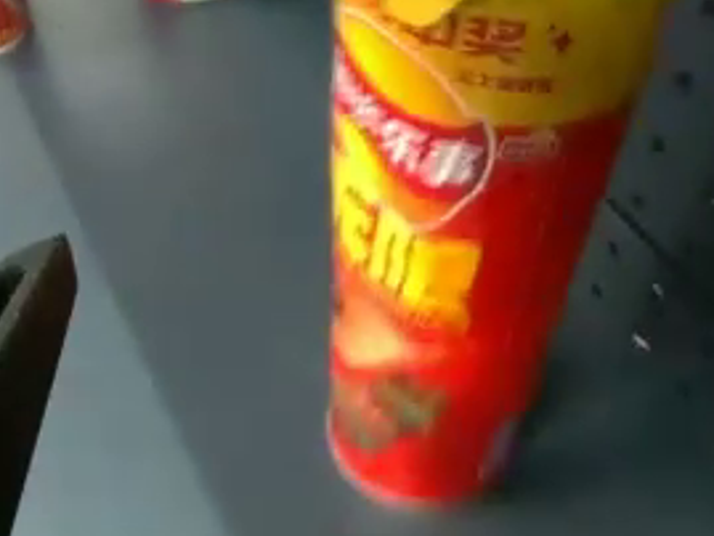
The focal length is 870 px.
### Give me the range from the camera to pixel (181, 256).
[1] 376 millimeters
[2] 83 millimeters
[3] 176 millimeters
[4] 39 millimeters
1

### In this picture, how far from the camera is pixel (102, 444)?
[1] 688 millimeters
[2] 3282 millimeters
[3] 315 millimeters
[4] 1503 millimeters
3

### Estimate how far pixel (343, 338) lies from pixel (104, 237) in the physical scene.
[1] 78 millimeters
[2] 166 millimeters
2

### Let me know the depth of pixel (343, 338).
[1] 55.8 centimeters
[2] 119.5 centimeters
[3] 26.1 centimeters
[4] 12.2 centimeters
3

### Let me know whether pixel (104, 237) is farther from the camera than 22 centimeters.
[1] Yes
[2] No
1

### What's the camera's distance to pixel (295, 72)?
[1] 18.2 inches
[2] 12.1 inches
1

